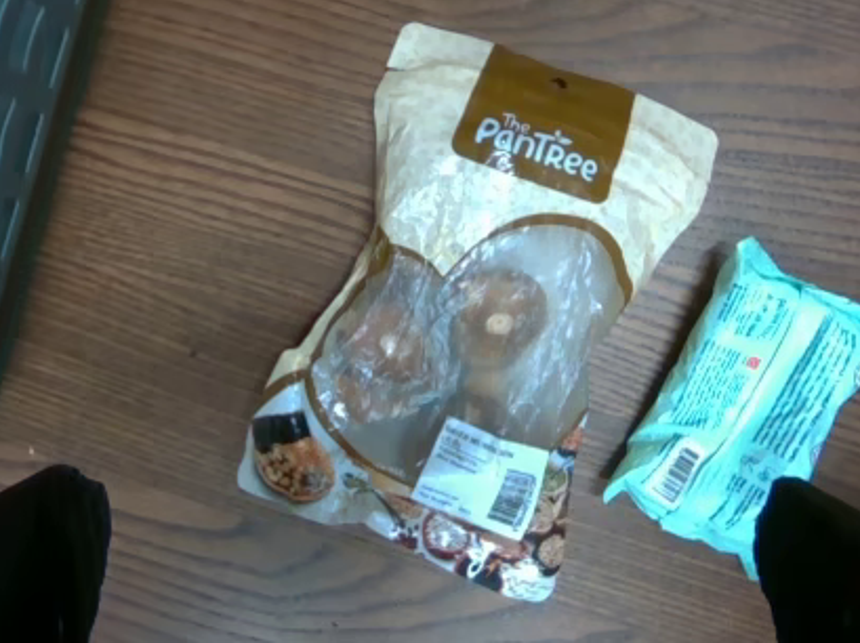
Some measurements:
Does the teal wrapper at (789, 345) lie closer than 10 centimeters to the tips of the claw?
No
would 30 centimeters of forward travel leave the gripper short of the beige snack pouch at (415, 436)
No
What lateral offset do the fingertips have to make up to be aligned with the beige snack pouch? [cm]
Just about 0.4 centimeters to the left.
